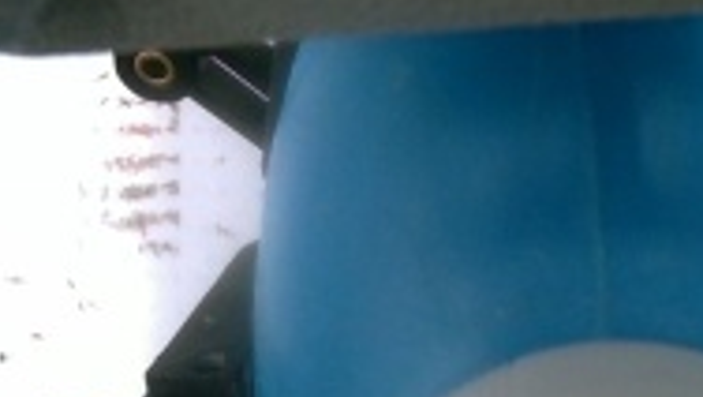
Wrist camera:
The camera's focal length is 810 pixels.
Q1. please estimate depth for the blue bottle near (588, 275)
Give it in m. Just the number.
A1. 0.062

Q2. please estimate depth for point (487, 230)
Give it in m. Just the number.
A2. 0.065

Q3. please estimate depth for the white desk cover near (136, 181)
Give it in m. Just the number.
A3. 0.327

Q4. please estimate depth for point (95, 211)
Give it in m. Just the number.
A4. 0.330

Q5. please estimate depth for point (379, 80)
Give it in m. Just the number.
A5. 0.070

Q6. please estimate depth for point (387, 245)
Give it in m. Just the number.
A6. 0.067

